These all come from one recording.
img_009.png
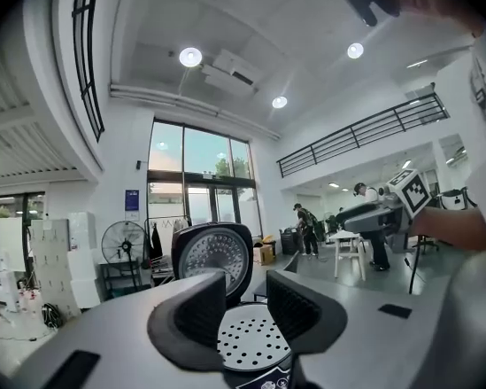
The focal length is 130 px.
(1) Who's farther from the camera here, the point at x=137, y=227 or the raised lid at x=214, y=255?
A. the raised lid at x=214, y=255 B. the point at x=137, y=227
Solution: B. the point at x=137, y=227
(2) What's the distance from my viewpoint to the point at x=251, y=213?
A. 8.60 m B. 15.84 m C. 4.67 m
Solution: C. 4.67 m
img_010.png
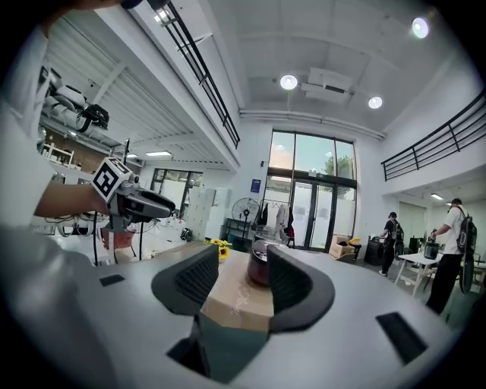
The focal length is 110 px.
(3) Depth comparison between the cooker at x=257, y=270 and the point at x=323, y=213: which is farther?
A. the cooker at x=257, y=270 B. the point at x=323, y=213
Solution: B. the point at x=323, y=213
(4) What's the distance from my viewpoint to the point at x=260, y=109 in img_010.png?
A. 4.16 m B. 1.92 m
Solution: A. 4.16 m
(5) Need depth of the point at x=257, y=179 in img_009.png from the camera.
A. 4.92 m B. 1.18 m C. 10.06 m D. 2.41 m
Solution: A. 4.92 m
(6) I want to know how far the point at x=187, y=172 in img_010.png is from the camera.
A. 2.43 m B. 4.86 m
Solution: B. 4.86 m
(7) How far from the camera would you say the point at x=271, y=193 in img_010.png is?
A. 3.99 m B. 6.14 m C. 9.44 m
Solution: A. 3.99 m
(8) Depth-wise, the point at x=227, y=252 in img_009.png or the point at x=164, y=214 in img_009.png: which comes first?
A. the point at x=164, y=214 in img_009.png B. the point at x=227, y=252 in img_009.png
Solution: B. the point at x=227, y=252 in img_009.png
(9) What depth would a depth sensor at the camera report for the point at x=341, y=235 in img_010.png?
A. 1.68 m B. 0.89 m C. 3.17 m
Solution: C. 3.17 m
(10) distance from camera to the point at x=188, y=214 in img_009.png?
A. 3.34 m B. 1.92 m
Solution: A. 3.34 m
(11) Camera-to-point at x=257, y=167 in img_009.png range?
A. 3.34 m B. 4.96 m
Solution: B. 4.96 m
